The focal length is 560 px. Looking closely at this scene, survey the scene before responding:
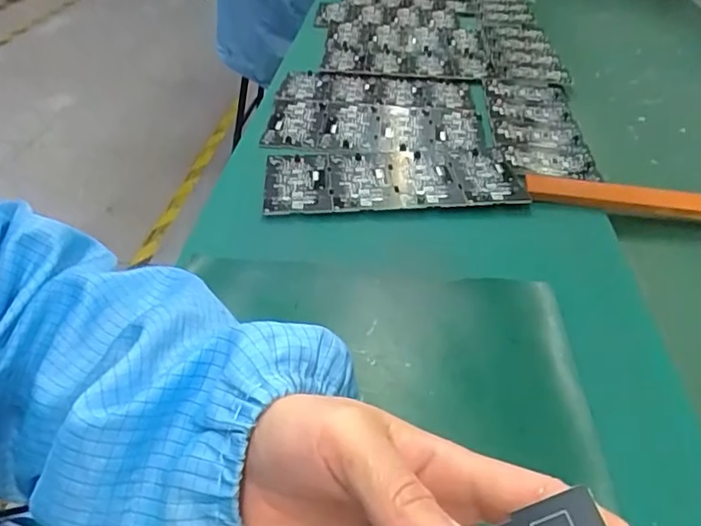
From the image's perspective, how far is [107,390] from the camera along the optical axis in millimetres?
222

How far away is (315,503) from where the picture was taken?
19.9cm

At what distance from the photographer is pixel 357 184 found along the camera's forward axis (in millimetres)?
503

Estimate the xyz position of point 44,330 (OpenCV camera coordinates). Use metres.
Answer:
(-0.148, 0.033, 0.285)

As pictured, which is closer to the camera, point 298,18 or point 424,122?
point 424,122

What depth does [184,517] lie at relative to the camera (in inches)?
7.80

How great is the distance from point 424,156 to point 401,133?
0.053 meters

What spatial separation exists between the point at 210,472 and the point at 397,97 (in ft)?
1.767

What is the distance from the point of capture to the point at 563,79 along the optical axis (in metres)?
0.717

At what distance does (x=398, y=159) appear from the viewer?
20.97 inches

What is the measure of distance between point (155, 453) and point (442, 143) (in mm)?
431

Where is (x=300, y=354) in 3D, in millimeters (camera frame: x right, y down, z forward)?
(-20, 36, 225)

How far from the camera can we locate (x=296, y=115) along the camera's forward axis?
2.020ft

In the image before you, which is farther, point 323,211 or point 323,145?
point 323,145

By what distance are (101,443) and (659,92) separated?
0.794 m

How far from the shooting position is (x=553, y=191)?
496 mm

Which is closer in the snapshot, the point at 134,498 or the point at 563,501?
the point at 563,501

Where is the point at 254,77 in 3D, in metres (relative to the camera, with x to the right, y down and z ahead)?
(-0.291, -0.568, 1.760)

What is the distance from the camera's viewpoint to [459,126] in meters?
0.598

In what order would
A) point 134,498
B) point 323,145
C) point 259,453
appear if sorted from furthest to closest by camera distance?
point 323,145 → point 134,498 → point 259,453

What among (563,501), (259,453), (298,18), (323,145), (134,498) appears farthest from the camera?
(298,18)

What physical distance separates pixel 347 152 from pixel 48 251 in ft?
1.008

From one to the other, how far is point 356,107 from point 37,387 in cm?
45.6
